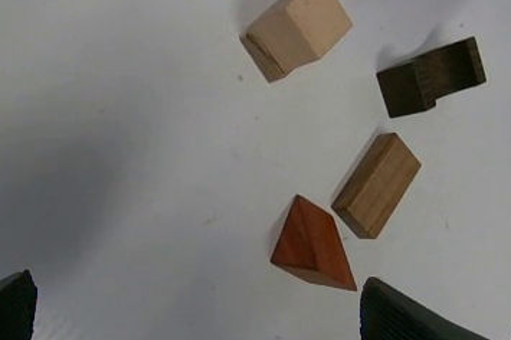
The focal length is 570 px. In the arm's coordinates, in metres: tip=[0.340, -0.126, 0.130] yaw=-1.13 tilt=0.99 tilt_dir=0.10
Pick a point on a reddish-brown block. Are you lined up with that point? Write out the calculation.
Reddish-brown block: at (310, 252)
Going straight down, the gripper lands at: (83, 262)
Gap right in the image: about 0.109 m
Gap up in the image: about 0.005 m
Image right, in the arm's axes = (cos(yaw), sin(yaw)) = (cos(-1.13), sin(-1.13)) = (0.427, -0.904)
Image up, in the arm's axes = (-sin(yaw), cos(yaw)) = (0.904, 0.427)
Move = gap right * image right + gap up * image up = 0.109 * (0.427, -0.904) + 0.005 * (0.904, 0.427) = (0.051, -0.096) m
New position = tip + move = (0.340, -0.126) + (0.051, -0.096) = (0.391, -0.222) m
Length of the move = sqrt(0.051^2 + (-0.096)^2) = 0.109 m
Lined up (within 0.02 m)? 0.109 >= 0.02, so no
